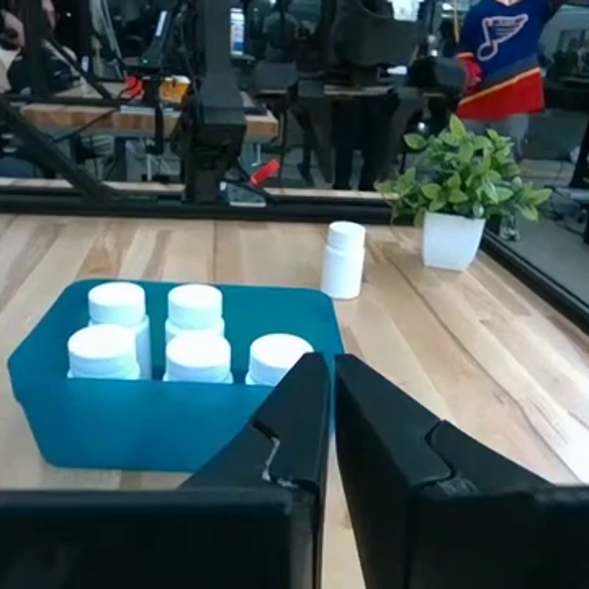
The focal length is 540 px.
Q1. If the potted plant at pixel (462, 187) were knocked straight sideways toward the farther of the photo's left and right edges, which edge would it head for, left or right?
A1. left

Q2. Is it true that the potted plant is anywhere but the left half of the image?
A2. yes

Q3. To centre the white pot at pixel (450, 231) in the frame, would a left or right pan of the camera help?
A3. right

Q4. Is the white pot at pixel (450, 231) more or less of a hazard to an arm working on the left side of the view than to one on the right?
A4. less

